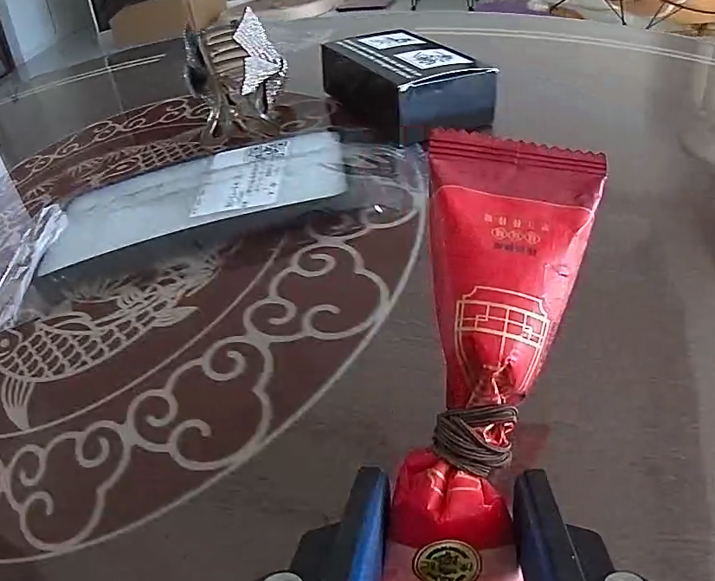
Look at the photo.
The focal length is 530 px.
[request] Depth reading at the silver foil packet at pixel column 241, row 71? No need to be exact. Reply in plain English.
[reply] I'd estimate 26 cm.
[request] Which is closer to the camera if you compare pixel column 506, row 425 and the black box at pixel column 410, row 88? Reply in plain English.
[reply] Pixel column 506, row 425.
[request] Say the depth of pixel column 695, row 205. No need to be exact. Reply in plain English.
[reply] Close to 21 cm.
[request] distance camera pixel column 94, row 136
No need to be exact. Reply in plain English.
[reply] Estimated at 37 cm.
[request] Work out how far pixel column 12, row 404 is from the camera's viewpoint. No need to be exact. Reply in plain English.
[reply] I'd estimate 19 cm.
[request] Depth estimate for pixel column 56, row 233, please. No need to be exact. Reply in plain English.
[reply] Estimated at 25 cm.
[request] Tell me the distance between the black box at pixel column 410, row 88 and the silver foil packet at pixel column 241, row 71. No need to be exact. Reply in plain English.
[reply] Close to 9 cm.
